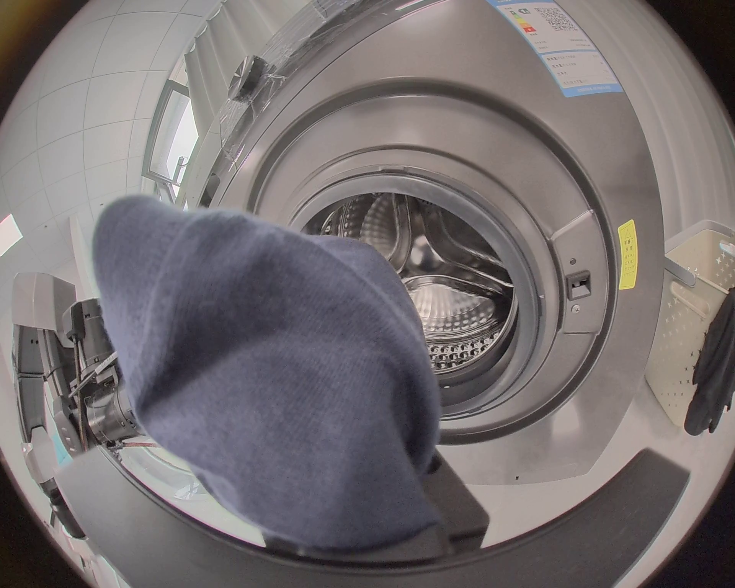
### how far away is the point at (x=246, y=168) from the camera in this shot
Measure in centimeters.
19.0 centimetres

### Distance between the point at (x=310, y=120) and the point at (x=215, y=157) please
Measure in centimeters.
16.2 centimetres

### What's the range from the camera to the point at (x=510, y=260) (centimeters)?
13.4 centimetres

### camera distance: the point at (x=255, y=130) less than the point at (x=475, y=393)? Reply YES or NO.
YES

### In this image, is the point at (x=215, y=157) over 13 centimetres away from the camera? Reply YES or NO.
YES

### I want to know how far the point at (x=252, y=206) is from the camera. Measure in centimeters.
22.1 centimetres

